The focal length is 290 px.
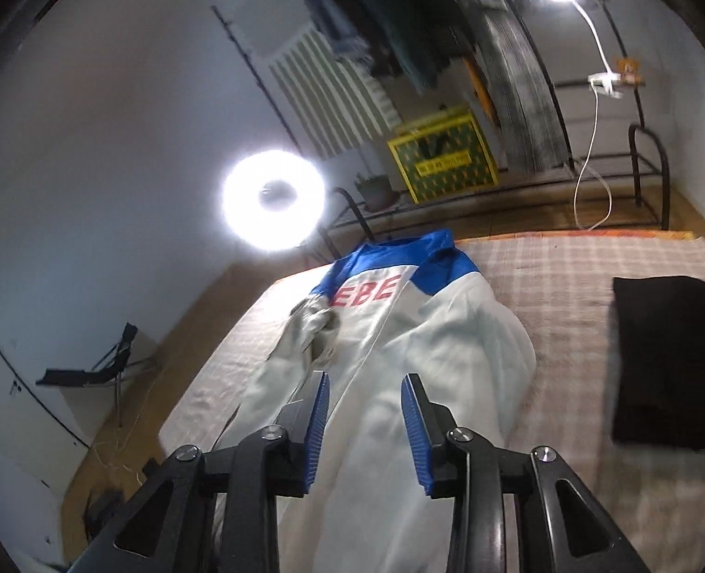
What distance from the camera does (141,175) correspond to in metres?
2.138

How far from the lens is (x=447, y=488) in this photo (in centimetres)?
6.5

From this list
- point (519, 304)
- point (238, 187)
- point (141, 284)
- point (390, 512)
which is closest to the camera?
point (390, 512)

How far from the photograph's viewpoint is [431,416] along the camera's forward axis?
0.288 ft

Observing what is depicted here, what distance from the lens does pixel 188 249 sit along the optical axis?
265.3 cm

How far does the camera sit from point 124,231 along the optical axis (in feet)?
6.860

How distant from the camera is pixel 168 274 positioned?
8.208ft

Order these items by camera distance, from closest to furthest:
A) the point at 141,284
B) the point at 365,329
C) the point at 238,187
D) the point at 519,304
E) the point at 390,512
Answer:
1. the point at 390,512
2. the point at 519,304
3. the point at 365,329
4. the point at 238,187
5. the point at 141,284

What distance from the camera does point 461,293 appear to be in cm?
37.9

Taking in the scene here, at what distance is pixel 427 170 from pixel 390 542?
3.365 ft

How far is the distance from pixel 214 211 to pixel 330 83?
2.268 m

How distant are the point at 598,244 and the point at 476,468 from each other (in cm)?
48.0

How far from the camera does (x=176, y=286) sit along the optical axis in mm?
2586

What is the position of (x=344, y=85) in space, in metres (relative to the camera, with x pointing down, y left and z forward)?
(-0.763, 0.036, 0.899)

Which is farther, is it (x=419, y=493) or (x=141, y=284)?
(x=141, y=284)

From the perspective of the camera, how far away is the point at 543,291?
1.124 ft

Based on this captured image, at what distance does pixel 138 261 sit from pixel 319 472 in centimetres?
287.8

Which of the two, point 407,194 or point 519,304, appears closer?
point 519,304

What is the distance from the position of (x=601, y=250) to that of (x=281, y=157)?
817mm

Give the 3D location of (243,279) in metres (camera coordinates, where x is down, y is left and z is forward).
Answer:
(-0.068, 0.927, 2.353)

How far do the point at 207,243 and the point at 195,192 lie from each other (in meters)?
0.570

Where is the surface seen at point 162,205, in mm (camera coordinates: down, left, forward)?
(-841, 1907, 2370)
